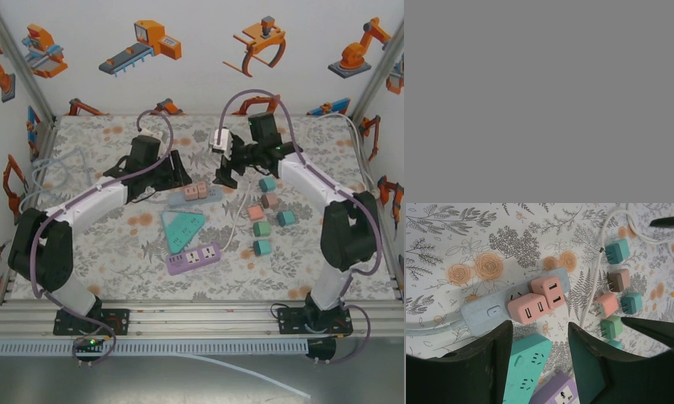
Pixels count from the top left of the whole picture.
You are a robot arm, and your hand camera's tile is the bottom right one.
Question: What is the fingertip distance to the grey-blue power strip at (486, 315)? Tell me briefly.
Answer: 3.8 inches in a straight line.

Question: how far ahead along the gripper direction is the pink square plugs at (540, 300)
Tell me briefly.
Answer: The pink square plugs at (540, 300): 2.0 inches.

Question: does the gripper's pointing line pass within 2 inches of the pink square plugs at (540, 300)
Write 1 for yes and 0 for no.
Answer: 1

